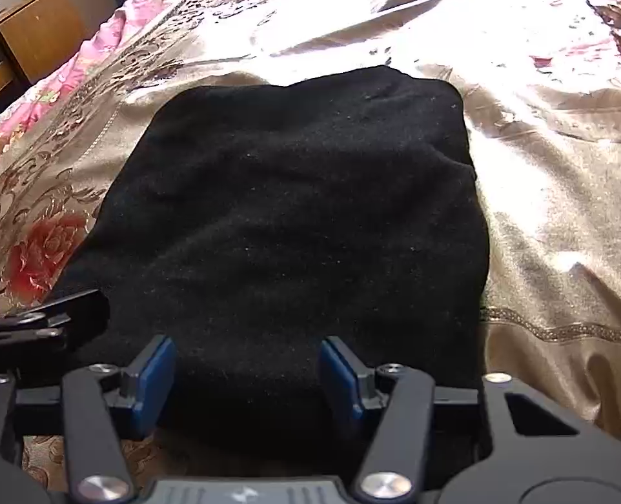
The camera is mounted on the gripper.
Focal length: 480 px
What's the camera depth reading for point (135, 245)? Tell me briefly. -> Close to 225 mm.
Depth-wise, point (270, 268) or point (523, 35): which comes first? Tell me briefly. -> Point (270, 268).
Where along the depth axis is point (574, 48), counting from the camera? Tell me briefly. -> That's 342 mm.
